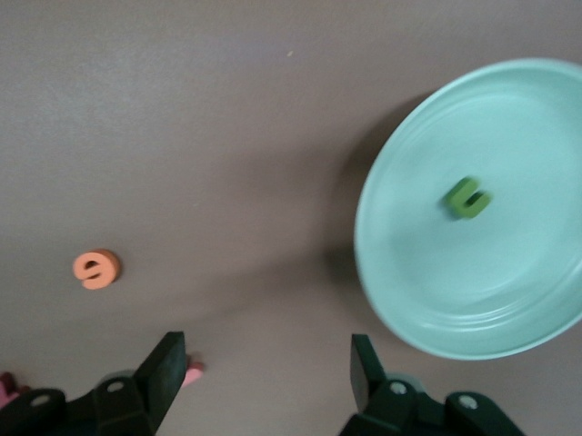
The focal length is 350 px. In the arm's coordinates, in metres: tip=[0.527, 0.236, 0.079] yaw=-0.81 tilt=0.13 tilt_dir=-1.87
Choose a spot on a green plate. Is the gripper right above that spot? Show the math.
Green plate: at (427, 282)
Spot straight below the gripper: (268, 275)
Gap right in the picture ≈ 0.115 m
Gap up in the picture ≈ -0.007 m
Picture right, in the arm's axes = (cos(yaw), sin(yaw)) = (cos(-0.81), sin(-0.81)) = (0.689, -0.724)
Picture up, in the arm's axes = (-sin(yaw), cos(yaw)) = (0.724, 0.689)
Move = gap right · picture right + gap up · picture up = 0.115 · (0.689, -0.724) + (-0.007) · (0.724, 0.689) = (0.074, -0.088) m
New position = tip + move = (0.527, 0.236) + (0.074, -0.088) = (0.601, 0.148) m
Distance to move = √(0.074² + (-0.088)²) = 0.115 m
Lined up (within 0.02 m)? 0.115 ≥ 0.02, so no
